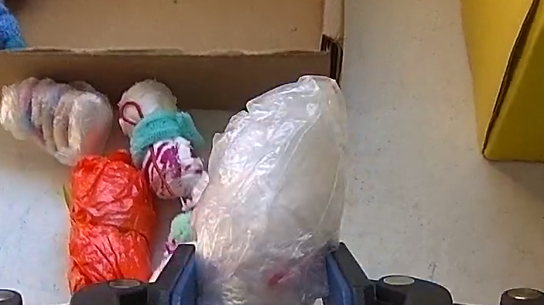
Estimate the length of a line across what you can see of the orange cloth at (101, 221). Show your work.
Actual span ~ 3.3 cm
Endpoints: (69, 221), (154, 223)
Apparent span = sqrt((154 - 69)**2 + (223 - 221)**2) = 85 px
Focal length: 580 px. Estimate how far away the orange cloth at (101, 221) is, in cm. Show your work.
Distance from the camera = focal length * actual span / apparent span = 580 * 3.3 / 85 = 22.5 cm
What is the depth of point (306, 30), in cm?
28.5
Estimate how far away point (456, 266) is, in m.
0.218
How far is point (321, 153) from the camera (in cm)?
13.3
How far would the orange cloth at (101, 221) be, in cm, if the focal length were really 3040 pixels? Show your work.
Distance from the camera = focal length * actual span / apparent span = 3040 * 3.3 / 85 = 118.0 cm
